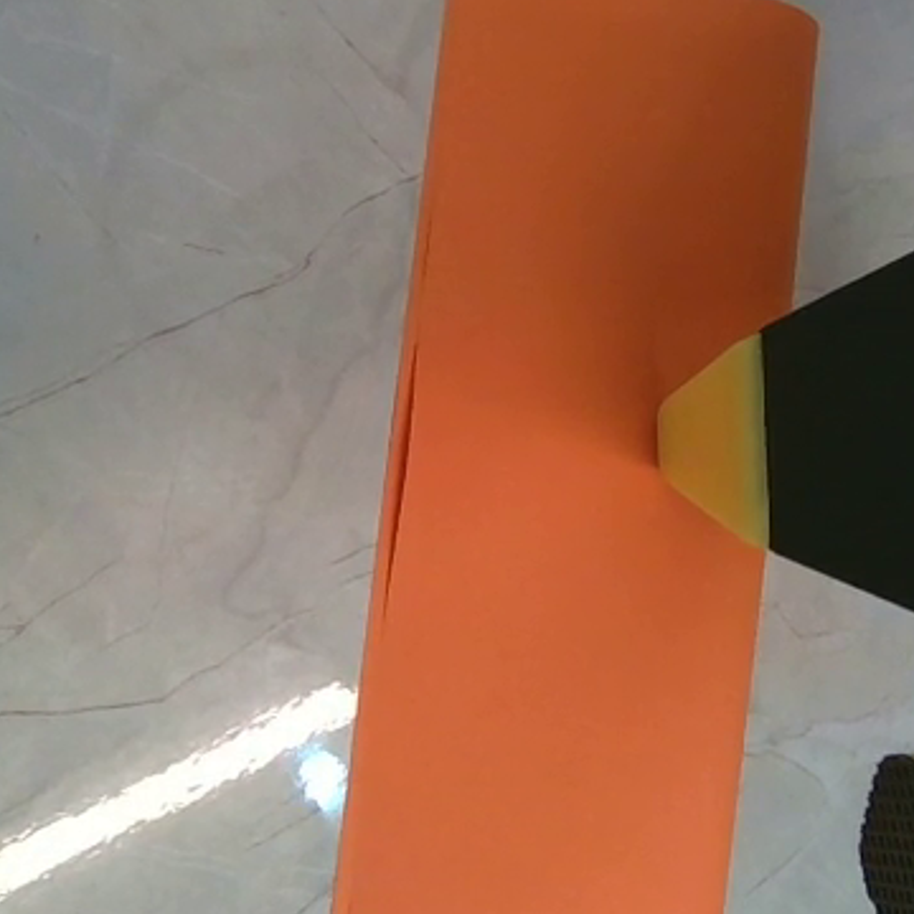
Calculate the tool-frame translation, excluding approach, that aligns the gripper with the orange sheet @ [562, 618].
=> Right by 31 millimetres / down by 48 millimetres
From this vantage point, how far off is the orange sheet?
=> About 197 millimetres
